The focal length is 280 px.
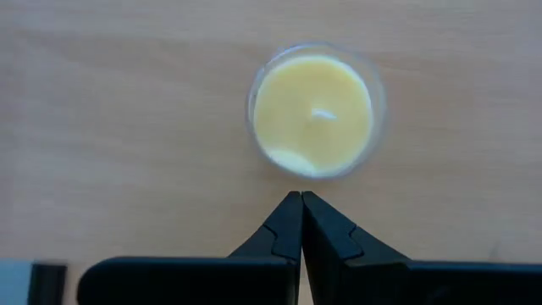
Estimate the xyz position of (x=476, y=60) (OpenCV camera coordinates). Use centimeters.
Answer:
(10.6, -4.9, 14.2)

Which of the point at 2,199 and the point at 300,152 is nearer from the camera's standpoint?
the point at 300,152

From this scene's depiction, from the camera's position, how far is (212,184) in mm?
138

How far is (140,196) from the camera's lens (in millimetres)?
137

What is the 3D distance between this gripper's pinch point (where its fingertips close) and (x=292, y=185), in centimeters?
2.9

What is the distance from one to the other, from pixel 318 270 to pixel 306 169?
41mm

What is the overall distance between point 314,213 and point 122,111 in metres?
0.11

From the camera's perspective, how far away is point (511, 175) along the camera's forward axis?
0.451ft

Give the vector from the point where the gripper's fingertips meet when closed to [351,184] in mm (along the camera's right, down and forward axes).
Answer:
(29, -4, 28)

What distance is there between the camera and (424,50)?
14.2cm

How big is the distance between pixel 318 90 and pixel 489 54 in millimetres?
106

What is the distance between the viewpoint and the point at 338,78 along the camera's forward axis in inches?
4.21

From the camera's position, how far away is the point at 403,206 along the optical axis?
137 millimetres

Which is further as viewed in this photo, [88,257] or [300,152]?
[88,257]

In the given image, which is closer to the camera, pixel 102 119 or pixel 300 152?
pixel 300 152

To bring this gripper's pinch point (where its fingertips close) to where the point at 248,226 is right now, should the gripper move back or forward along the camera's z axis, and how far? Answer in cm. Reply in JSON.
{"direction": "forward", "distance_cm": 2.7}

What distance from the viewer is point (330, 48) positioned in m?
0.14

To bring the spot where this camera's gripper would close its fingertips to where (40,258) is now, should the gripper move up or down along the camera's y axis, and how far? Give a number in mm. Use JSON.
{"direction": "down", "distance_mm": 33}

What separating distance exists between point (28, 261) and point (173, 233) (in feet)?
0.24

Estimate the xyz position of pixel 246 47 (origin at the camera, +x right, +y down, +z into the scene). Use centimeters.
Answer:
(-1.4, -5.6, 14.3)

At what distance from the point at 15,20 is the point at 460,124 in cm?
23.9

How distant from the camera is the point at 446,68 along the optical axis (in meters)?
0.14

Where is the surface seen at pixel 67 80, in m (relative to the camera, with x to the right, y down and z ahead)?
(-0.108, -0.039, 0.142)

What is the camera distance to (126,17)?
144 mm
